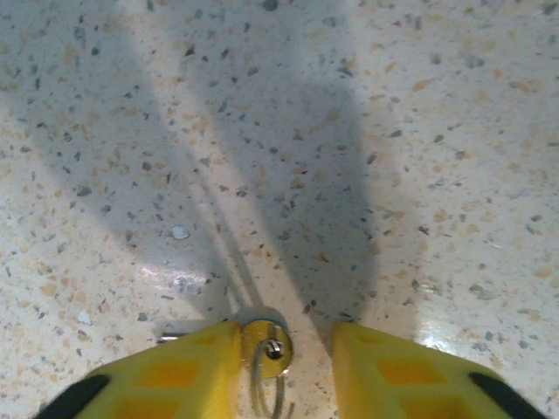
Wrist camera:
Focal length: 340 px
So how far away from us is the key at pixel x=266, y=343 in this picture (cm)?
9.4 cm.
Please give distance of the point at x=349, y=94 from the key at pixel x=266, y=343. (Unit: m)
0.069 m.
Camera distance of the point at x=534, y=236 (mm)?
82 mm.
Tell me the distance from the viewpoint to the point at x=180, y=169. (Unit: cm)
9.1 cm.
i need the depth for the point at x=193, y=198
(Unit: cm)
9.2 cm.
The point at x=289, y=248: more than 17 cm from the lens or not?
Nope.
